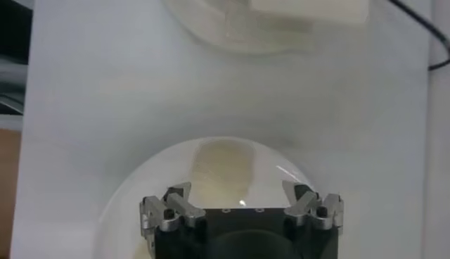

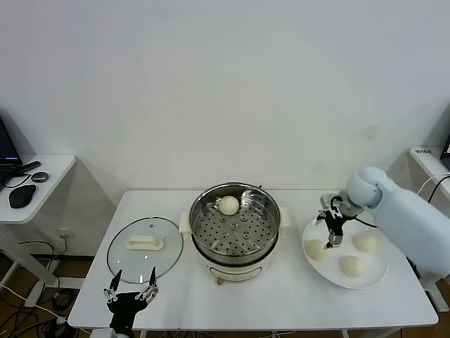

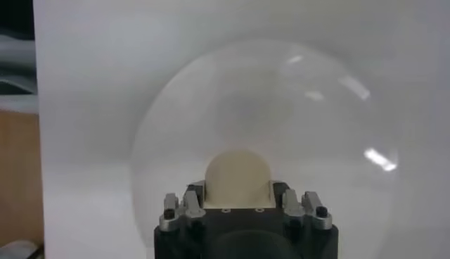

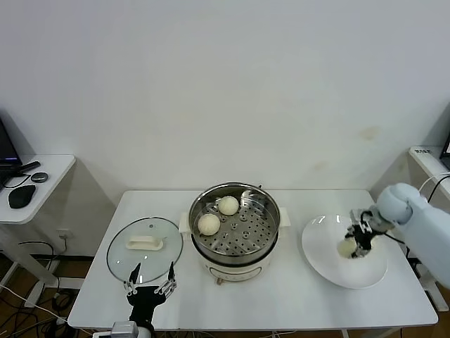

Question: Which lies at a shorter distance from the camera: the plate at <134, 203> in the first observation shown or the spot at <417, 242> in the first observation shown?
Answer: The plate at <134, 203> in the first observation shown

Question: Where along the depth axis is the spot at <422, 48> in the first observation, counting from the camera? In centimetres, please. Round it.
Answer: 37 cm

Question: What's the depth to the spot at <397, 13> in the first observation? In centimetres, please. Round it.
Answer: 37 cm

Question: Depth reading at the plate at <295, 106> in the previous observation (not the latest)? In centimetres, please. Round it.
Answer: 28 cm

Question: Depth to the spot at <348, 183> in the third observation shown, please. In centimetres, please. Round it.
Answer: 28 cm

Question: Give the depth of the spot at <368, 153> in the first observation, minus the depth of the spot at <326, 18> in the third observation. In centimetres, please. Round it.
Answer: 7 cm

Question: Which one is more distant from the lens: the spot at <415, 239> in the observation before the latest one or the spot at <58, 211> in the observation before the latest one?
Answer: The spot at <415, 239> in the observation before the latest one

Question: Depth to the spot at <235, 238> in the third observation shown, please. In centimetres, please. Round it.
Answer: 13 cm

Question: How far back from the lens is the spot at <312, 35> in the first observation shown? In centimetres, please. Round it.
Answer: 35 cm

